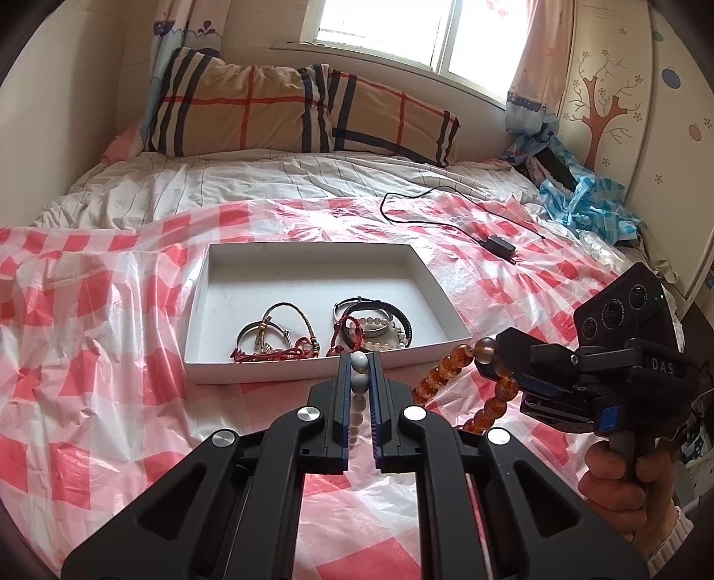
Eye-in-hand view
> Quick one: depth of the rumpled striped bedsheet at (267, 178), in cm? Roughly is fine.
65 cm
> Please tell me whether the surface at (414, 186) or the shallow white box at (312, 258) is farther from the camera.
The surface at (414, 186)
> Could you estimate how far the surface at (343, 372) is from the camera, in cm? Roughly is fine.
10 cm
> Which has the larger depth value, the surface at (544, 388) or the surface at (397, 356)?
The surface at (397, 356)
